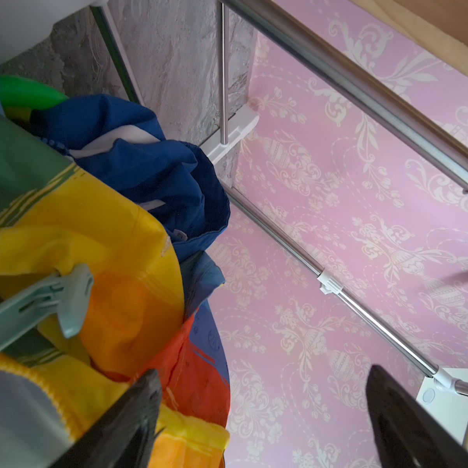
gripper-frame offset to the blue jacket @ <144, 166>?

11.1 cm to the left; 2.8 cm up; 17.8 cm forward

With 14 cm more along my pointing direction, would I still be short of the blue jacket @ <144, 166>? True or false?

true

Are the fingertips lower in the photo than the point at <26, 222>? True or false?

true

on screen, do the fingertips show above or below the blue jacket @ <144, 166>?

below

